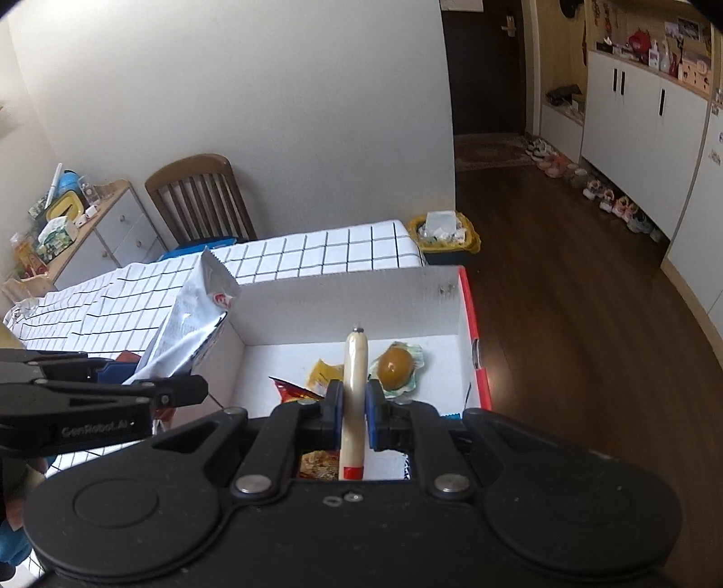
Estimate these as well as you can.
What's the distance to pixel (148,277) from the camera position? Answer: Roughly 60.1 centimeters.
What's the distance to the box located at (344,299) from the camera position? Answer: Roughly 35.7 centimeters.
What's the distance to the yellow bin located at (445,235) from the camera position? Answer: Roughly 118.8 centimeters.
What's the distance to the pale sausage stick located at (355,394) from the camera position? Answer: Roughly 12.7 centimeters.
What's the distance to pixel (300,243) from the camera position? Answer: Roughly 56.2 centimeters.
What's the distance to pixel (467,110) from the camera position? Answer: Roughly 227.8 centimeters.
